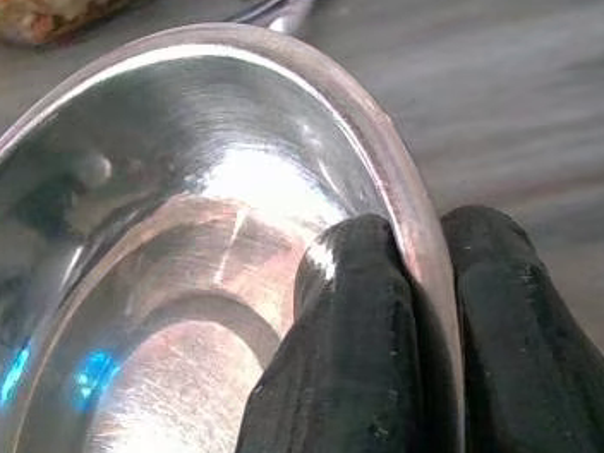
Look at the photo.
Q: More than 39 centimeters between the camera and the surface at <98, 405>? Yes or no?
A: no
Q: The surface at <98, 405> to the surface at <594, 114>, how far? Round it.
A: They're about 18 centimeters apart.
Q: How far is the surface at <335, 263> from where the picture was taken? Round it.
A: Looks like 8 centimeters.
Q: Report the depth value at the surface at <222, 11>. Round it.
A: 42 centimeters, roughly.
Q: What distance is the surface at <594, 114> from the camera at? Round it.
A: Roughly 23 centimeters.
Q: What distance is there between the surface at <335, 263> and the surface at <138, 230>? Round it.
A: Just about 9 centimeters.
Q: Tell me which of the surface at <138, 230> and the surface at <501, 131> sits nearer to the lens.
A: the surface at <138, 230>
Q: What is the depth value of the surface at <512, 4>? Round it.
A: Around 32 centimeters.
